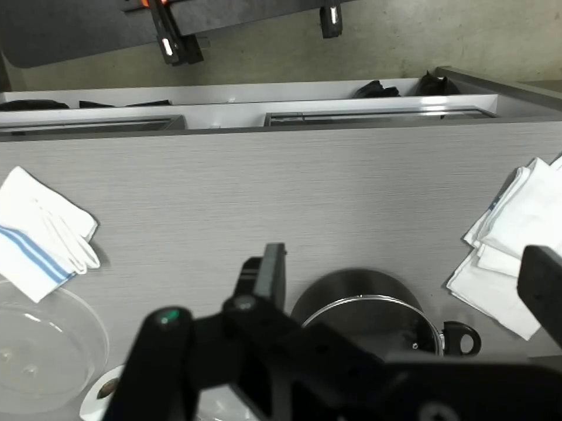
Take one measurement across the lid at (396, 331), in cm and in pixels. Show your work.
Physical size: about 18.7 cm
Opposite edges: (331, 304), (441, 350)
Size in the image = sqrt((441 - 331)^2 + (350 - 304)^2) = 119 px
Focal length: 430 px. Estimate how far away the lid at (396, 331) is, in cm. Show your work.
Depth = focal length * physical size / size in the image = 430 * 18.7 / 119 = 67.6 cm
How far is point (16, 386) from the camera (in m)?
0.773
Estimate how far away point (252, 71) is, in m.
1.555
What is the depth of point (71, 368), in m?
0.769
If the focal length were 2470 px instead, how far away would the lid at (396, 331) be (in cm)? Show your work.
Depth = focal length * physical size / size in the image = 2470 * 18.7 / 119 = 388.1 cm
